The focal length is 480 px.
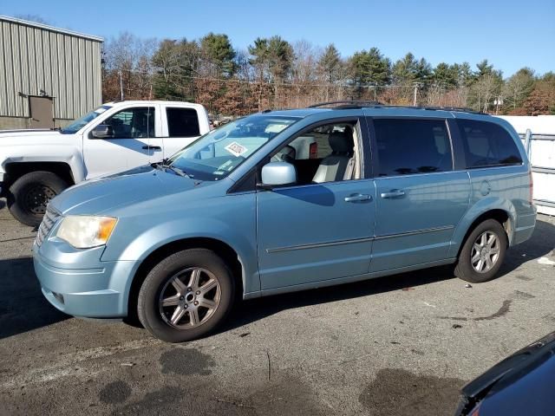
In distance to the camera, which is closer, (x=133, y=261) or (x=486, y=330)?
(x=133, y=261)

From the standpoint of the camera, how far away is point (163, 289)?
3.55 m

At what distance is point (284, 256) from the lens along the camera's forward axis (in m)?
3.94

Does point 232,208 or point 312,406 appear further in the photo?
point 232,208

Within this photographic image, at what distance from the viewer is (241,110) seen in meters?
46.9

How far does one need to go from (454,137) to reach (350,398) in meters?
3.06

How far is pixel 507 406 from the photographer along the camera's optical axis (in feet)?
5.37

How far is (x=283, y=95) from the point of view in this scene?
4666 centimetres

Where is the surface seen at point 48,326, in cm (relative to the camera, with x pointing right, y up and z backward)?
(-187, -97, -391)

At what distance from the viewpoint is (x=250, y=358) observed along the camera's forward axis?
138 inches

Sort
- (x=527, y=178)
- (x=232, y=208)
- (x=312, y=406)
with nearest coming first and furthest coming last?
(x=312, y=406) < (x=232, y=208) < (x=527, y=178)

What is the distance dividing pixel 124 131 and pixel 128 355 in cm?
509

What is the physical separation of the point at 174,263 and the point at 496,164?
370 cm

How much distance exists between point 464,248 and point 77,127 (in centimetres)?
603

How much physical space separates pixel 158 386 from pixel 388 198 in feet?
8.24

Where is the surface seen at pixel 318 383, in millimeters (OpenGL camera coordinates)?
(276, -1178, -3213)

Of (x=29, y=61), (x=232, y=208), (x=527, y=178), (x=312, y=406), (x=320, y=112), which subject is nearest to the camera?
(x=312, y=406)

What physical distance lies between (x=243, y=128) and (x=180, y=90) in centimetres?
4378

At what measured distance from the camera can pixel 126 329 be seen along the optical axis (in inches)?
154

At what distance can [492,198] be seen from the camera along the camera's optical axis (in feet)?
16.8

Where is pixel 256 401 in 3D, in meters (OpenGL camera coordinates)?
(-0.13, -1.21, -2.99)

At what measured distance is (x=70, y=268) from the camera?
3342 mm

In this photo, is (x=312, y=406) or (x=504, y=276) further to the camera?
(x=504, y=276)
